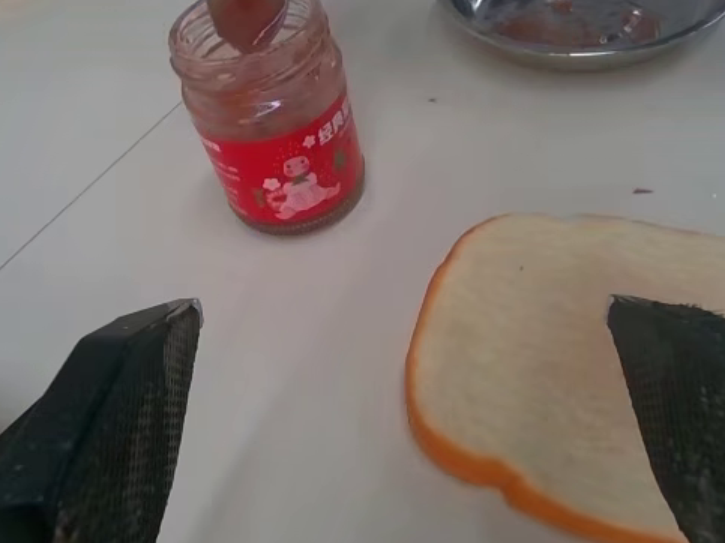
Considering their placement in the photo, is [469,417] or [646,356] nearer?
[646,356]

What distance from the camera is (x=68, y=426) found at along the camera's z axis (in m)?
0.062

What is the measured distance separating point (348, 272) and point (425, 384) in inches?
2.44

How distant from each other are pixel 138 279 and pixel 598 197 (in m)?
0.184

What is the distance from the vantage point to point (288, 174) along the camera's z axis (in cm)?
21.2

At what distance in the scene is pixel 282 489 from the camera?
178 millimetres

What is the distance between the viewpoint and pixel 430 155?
258 mm

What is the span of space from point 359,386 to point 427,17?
22.5 cm

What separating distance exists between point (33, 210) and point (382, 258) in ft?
0.563

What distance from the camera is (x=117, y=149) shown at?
0.295 m

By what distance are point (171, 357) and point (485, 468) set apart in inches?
4.24

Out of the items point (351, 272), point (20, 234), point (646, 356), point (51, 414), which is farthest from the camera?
point (20, 234)

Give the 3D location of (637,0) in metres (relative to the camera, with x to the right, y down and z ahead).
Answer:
(0.140, -0.138, 0.300)

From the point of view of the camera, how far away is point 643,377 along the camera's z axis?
9.3 cm

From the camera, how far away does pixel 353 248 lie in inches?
9.16

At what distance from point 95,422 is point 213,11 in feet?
0.524

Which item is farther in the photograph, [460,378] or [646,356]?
[460,378]

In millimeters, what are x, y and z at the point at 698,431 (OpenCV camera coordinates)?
(44, 21, 78)

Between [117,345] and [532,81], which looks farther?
[532,81]

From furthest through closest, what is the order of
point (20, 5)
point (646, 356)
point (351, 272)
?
point (20, 5)
point (351, 272)
point (646, 356)

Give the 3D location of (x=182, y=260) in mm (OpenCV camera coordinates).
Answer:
(-74, -4, 242)

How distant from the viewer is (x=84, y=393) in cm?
6.6

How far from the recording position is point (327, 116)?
0.205 m
